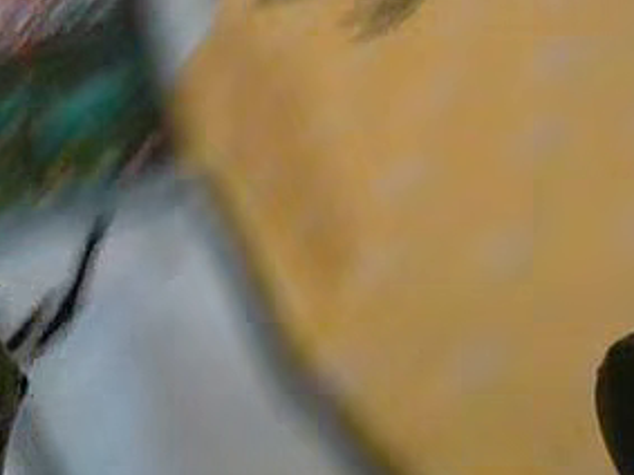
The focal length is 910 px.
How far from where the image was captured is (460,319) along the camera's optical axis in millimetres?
195

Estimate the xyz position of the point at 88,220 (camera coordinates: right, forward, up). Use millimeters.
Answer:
(-67, 259, 5)

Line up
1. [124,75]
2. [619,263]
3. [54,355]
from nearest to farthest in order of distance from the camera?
1. [619,263]
2. [54,355]
3. [124,75]

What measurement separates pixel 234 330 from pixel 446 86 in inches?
3.16

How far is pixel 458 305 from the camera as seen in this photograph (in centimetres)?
19.6

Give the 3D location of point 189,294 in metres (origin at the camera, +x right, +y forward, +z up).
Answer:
(-0.034, 0.234, -0.015)

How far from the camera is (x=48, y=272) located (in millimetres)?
250

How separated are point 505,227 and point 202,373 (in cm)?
7.9

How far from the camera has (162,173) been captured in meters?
0.267

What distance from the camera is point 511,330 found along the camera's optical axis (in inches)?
7.43

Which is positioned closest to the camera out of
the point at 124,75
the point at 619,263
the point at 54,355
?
the point at 619,263

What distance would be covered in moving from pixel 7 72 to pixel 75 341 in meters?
0.134

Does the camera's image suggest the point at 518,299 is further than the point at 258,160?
No

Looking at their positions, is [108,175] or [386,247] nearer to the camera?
[386,247]

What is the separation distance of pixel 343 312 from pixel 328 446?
0.031 meters

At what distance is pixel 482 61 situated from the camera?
229 millimetres

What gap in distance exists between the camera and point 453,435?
0.185 m

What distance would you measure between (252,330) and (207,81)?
4.05 inches

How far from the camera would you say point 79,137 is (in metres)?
0.286

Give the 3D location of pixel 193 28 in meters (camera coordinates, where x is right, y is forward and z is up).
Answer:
(-0.048, 0.348, 0.079)

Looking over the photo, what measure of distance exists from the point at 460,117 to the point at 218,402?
0.293 feet

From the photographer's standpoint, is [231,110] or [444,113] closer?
[444,113]

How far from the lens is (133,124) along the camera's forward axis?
287 mm
